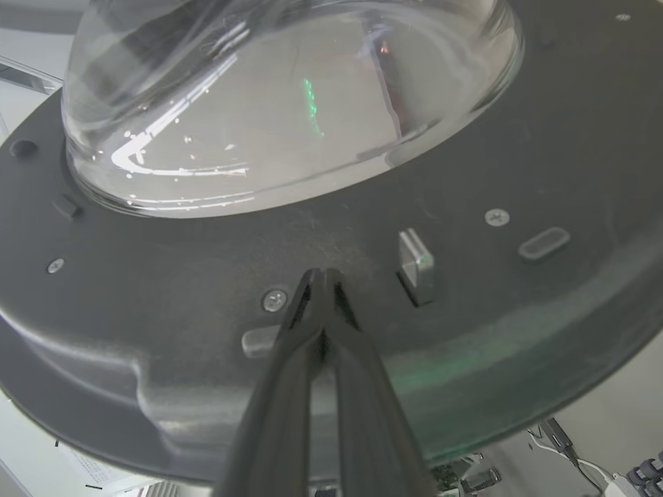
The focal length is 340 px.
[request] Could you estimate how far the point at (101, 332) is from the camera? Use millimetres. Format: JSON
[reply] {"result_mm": 127}
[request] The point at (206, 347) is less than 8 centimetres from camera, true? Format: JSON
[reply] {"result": false}
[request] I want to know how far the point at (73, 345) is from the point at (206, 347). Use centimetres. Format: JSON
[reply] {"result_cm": 5.6}
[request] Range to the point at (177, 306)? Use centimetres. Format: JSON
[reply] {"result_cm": 13.1}
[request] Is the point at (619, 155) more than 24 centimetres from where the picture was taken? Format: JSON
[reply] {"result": false}
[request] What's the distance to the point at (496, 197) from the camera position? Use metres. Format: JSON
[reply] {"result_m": 0.134}
